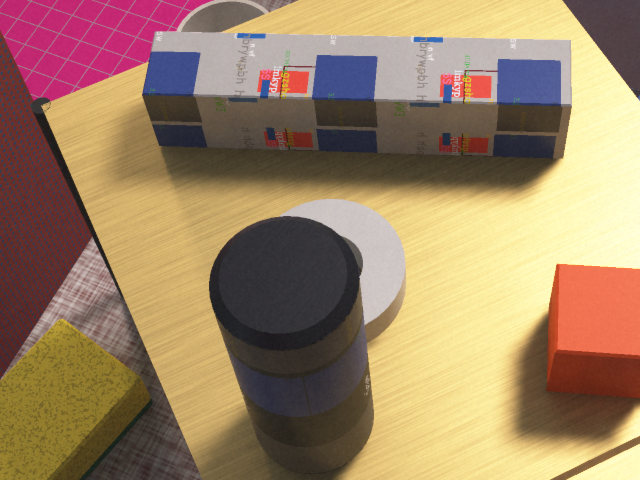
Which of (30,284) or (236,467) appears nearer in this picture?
(236,467)

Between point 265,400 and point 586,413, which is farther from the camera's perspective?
point 586,413

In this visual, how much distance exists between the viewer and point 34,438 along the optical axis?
730mm

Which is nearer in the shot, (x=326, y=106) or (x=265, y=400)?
(x=265, y=400)

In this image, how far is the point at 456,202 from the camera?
1.933ft

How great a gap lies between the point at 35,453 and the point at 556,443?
34.0cm

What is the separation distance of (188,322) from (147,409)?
0.22 m

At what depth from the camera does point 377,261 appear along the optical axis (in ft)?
1.82

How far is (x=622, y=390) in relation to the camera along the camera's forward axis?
0.53m

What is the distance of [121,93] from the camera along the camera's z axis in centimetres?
63.9

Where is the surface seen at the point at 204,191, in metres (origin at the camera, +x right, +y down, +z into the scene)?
(-0.057, -0.024, 0.604)

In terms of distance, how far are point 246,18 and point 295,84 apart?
24.5cm

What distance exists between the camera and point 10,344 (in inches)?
59.51

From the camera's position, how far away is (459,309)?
560 mm

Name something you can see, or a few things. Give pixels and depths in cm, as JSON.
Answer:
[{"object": "can", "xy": [296, 340], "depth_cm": 41.3}]

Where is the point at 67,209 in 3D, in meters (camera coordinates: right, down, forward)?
(-0.316, -0.038, 1.525)

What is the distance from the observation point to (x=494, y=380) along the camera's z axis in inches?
21.31

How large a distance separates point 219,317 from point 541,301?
0.637 feet
